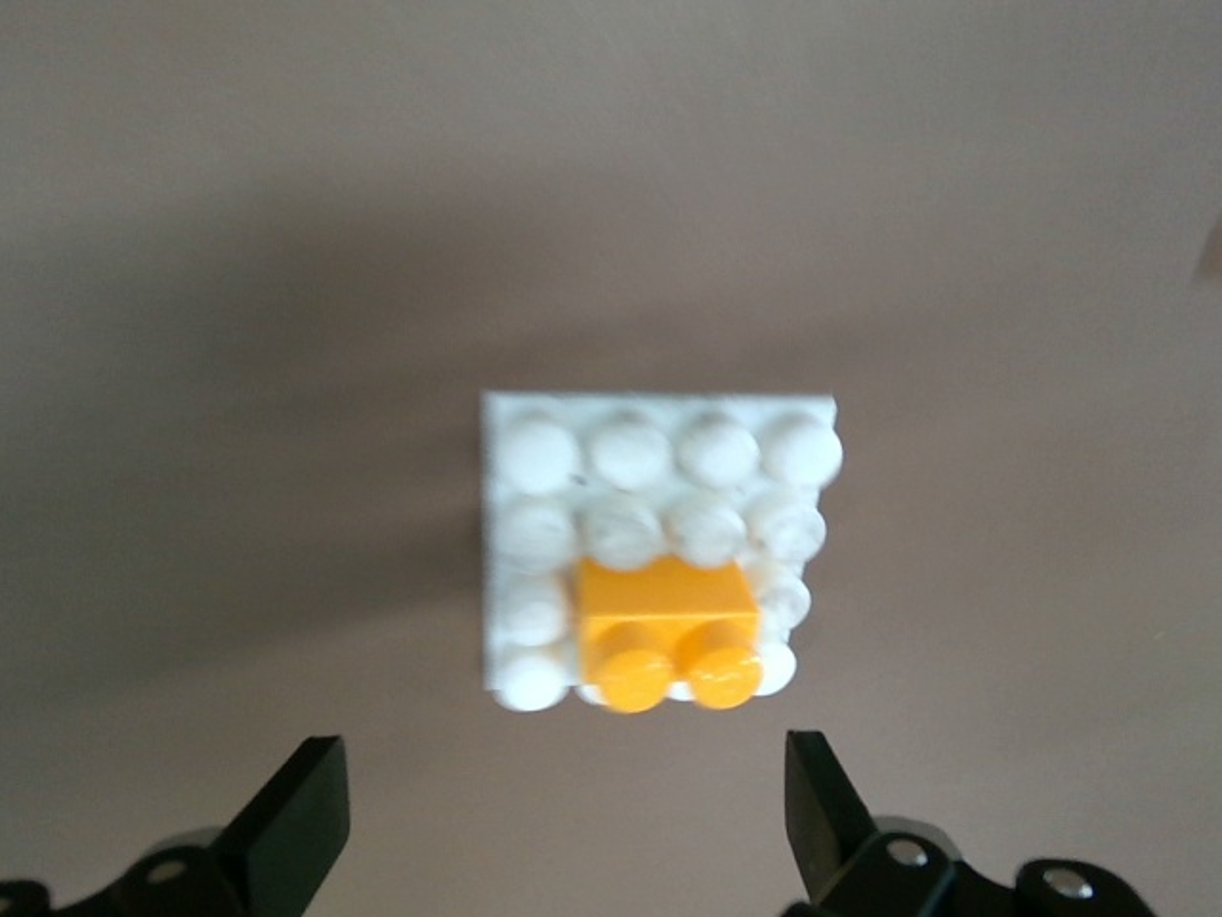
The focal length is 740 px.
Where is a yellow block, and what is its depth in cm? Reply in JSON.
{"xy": [669, 621], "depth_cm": 25.2}
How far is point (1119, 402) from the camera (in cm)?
30.2
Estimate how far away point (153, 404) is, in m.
0.24
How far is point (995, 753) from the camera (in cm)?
38.4
